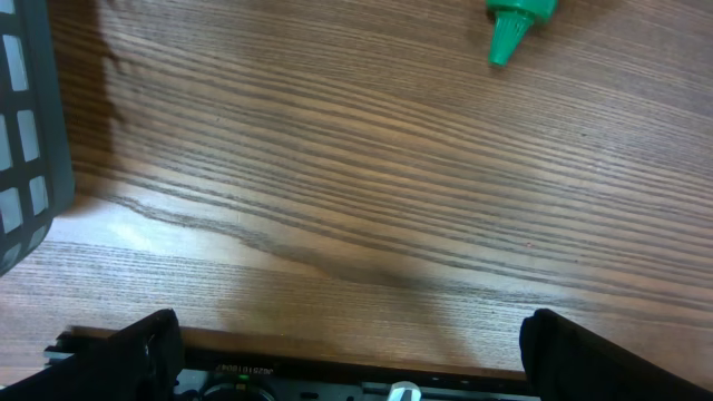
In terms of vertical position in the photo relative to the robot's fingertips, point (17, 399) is further down.
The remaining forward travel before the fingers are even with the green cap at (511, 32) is 18.0 centimetres.
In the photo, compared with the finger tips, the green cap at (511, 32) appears higher.
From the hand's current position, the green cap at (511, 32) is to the right.
